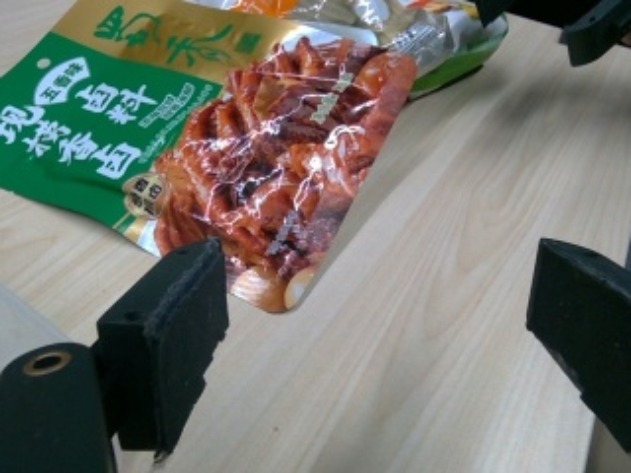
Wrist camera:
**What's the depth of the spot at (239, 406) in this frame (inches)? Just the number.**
6.2

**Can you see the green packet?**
yes

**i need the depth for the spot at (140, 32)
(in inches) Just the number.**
10.9

